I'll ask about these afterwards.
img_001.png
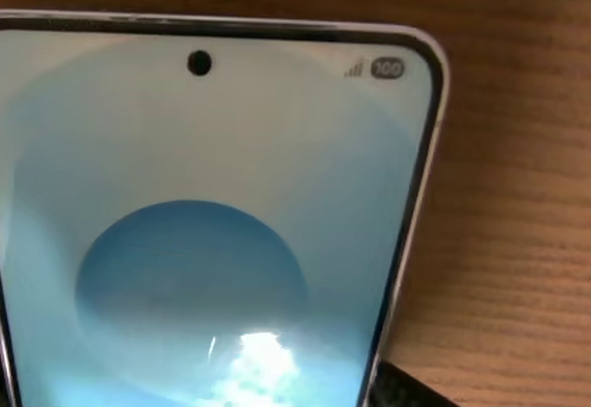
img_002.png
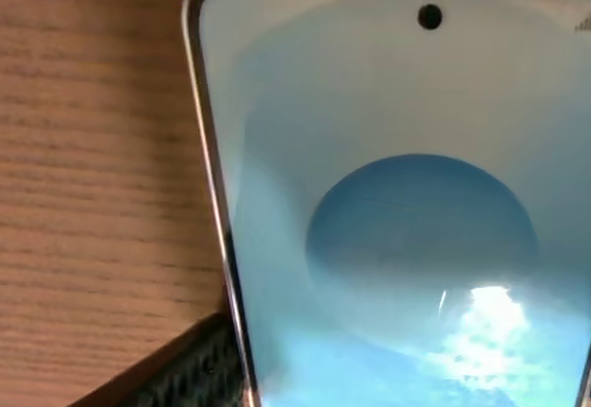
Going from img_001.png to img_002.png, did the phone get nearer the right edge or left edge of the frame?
right edge
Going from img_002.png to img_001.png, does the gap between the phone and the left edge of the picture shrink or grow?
shrink
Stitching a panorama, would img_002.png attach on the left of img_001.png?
yes
